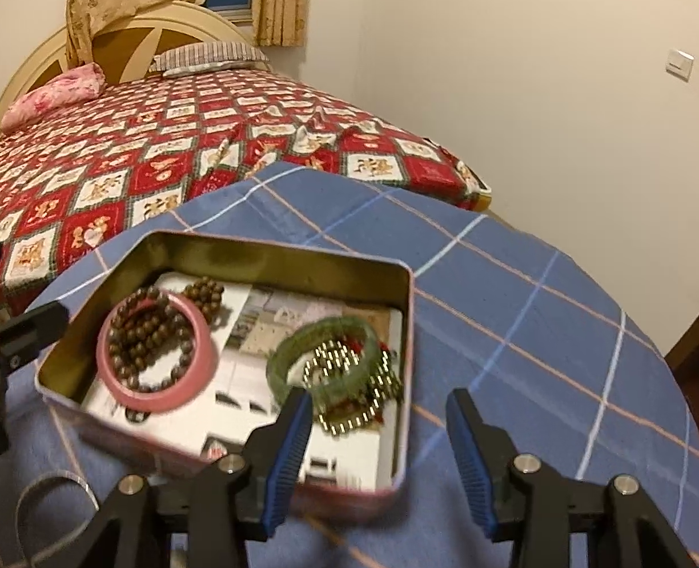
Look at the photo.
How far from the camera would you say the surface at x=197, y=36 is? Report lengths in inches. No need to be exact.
61 inches
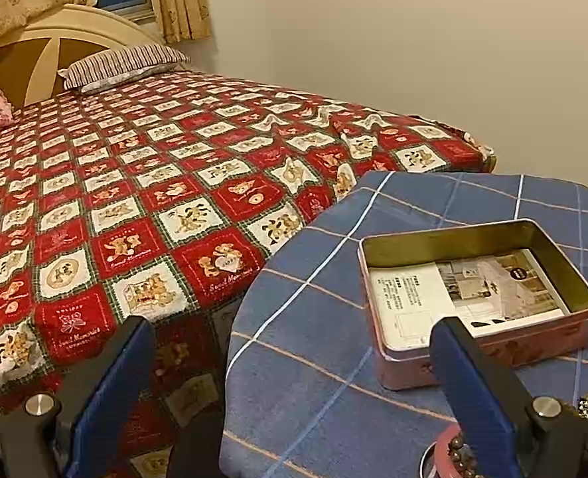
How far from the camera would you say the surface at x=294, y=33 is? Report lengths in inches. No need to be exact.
88 inches
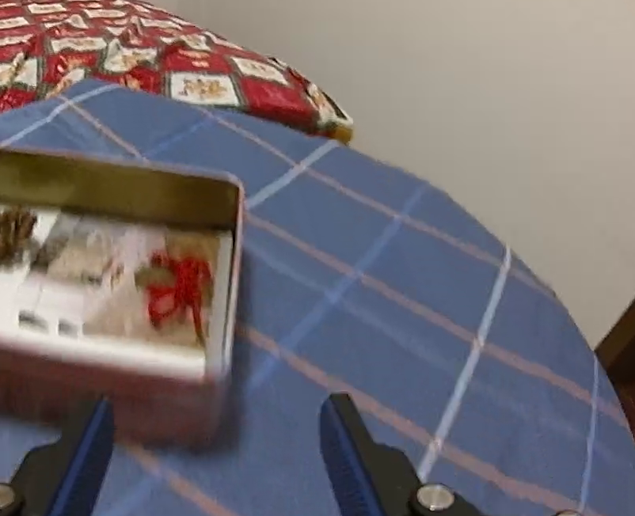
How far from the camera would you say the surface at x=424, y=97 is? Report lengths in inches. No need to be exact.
57 inches
